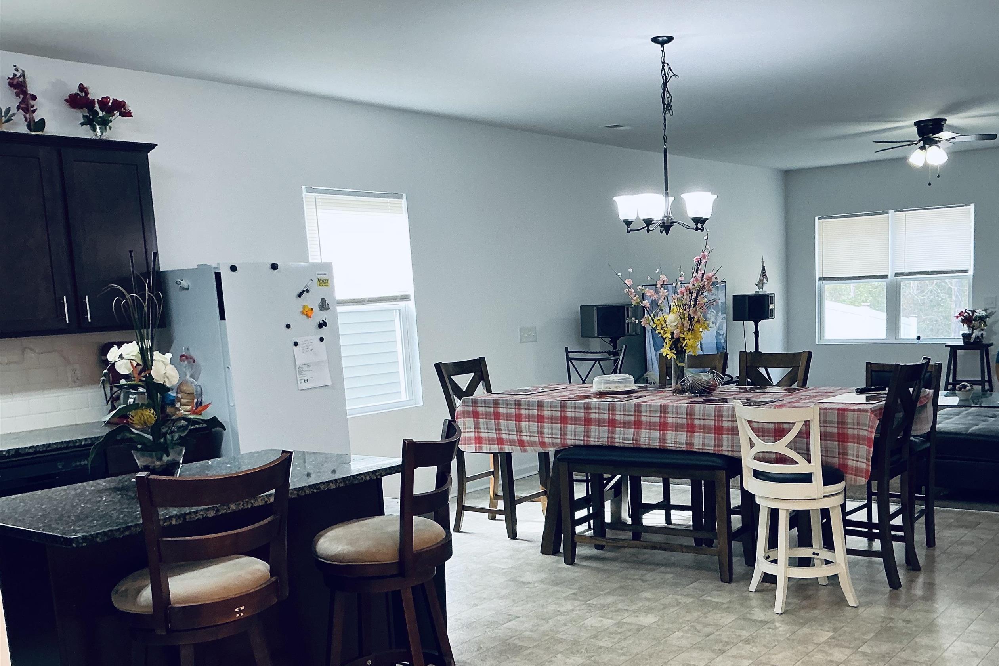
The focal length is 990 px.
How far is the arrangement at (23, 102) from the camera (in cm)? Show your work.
Edges: (13, 66), (37, 132)
Actual span ≈ 33.4 cm
Apparent span = sqrt((37 - 13)^2 + (132 - 66)^2) = 70 px
Depth = focal length * actual span / apparent span = 990 * 33.4 / 70 = 472.4 cm
